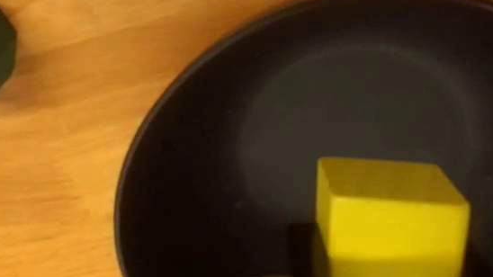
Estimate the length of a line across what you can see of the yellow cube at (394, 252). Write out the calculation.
Actual span ≈ 3.1 cm
Edges: (324, 247), (464, 257)
Span in pixels = √((464 - 324)² + (257 - 247)²) = 140 px
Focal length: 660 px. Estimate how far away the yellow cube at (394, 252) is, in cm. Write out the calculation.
Distance = focal length × actual span / span in pixels = 660 × 3.1 / 140 = 14.6 cm
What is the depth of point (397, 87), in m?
0.256
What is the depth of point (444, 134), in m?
0.267
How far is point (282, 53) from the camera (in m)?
0.245
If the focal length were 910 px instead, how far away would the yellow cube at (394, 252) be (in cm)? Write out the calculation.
Distance = focal length × actual span / span in pixels = 910 × 3.1 / 140 = 20.1 cm
